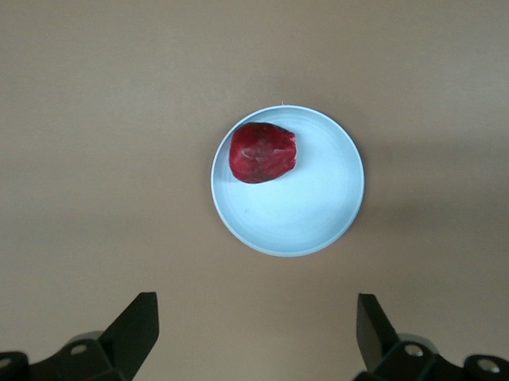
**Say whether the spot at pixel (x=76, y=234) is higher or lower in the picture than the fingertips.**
In the picture, the spot at pixel (x=76, y=234) appears higher than the fingertips.

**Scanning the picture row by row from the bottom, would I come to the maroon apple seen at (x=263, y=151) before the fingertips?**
No.

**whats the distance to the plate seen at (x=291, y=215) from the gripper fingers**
Approximately 302 mm.

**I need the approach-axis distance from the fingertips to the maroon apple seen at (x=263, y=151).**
It's 204 mm.

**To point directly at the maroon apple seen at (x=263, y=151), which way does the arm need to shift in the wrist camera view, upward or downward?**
It's up.

